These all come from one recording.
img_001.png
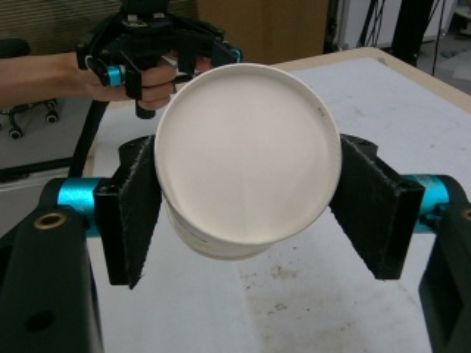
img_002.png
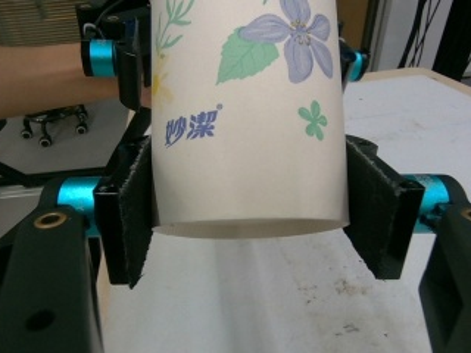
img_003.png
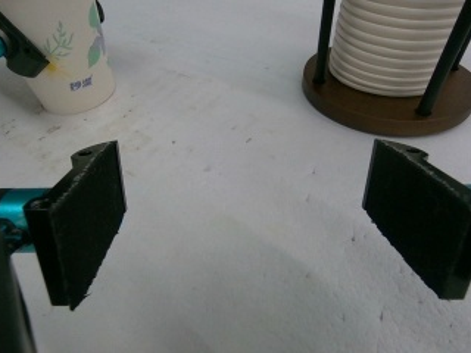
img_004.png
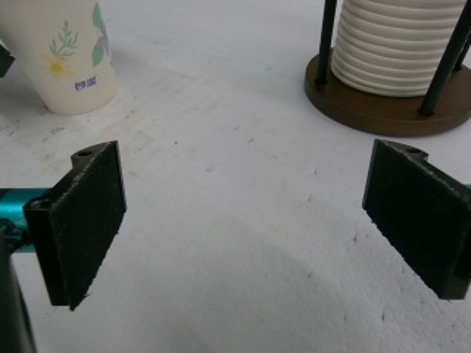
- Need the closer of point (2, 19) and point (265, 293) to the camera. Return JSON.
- {"result": "point (265, 293)"}
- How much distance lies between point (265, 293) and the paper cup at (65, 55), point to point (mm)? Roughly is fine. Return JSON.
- {"result_mm": 176}
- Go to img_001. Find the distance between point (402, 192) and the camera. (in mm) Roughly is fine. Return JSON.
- {"result_mm": 74}
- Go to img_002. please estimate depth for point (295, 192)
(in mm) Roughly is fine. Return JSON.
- {"result_mm": 77}
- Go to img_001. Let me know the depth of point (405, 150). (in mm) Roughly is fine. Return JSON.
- {"result_mm": 394}
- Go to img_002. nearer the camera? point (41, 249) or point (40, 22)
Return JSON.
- {"result": "point (41, 249)"}
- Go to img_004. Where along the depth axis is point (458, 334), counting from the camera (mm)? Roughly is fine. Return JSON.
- {"result_mm": 114}
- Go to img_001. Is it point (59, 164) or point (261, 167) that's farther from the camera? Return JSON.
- {"result": "point (59, 164)"}
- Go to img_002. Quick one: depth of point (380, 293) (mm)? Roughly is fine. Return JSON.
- {"result_mm": 232}
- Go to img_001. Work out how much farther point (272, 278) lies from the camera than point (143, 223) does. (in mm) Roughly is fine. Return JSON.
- {"result_mm": 189}
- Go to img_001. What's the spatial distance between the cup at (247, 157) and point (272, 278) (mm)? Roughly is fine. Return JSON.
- {"result_mm": 202}
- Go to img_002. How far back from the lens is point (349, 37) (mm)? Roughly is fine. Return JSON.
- {"result_mm": 1805}
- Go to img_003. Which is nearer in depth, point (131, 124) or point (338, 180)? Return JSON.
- {"result": "point (338, 180)"}
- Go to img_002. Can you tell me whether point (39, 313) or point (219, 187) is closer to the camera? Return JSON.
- {"result": "point (39, 313)"}
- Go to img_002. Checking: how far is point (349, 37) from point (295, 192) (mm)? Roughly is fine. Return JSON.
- {"result_mm": 1994}
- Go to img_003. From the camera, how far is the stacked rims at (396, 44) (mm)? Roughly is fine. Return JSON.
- {"result_mm": 175}
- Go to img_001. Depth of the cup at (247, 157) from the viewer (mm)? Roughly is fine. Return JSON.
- {"result_mm": 98}
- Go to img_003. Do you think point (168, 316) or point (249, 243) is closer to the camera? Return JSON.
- {"result": "point (168, 316)"}
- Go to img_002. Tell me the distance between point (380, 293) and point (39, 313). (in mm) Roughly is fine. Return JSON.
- {"result_mm": 234}
